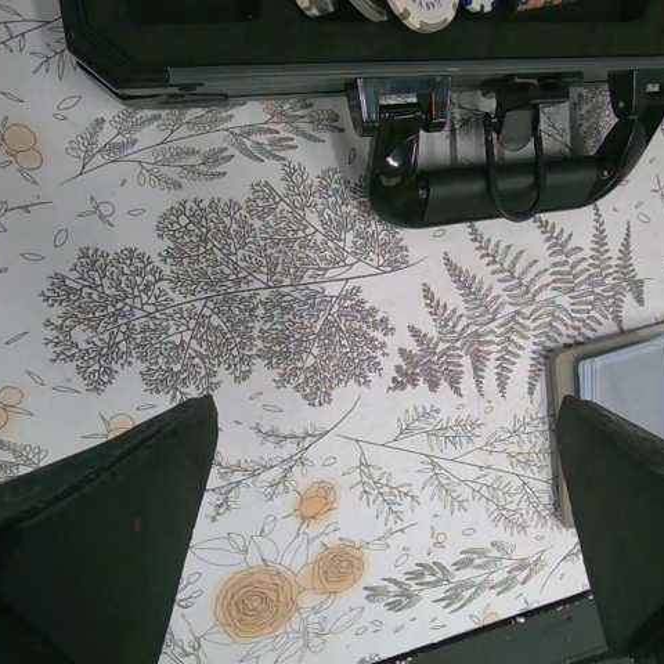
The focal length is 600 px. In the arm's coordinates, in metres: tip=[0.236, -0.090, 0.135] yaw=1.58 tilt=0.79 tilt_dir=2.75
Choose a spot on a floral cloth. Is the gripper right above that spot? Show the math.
Floral cloth: at (91, 259)
Going straight down, the gripper lands at: (290, 338)
Offset right in the picture ≈ -0.078 m
Offset up in the picture ≈ 0.036 m
Picture right, in the arm's axes = (cos(yaw), sin(yaw)) = (cos(1.58), sin(1.58)) = (-0.009, 1.000)
Picture up, in the arm's axes = (-sin(yaw), cos(yaw)) = (-1.000, -0.009)
Move = offset right × picture right + offset up × picture up = -0.078 × (-0.009, 1.000) + 0.036 × (-1.000, -0.009) = (-0.035, -0.078) m
New position = tip + move = (0.236, -0.090) + (-0.035, -0.078) = (0.201, -0.168) m
Length of the move = √((-0.035)² + (-0.078)²) = 0.085 m
Lined up (within 0.02 m)? 0.085 ≥ 0.02, so no
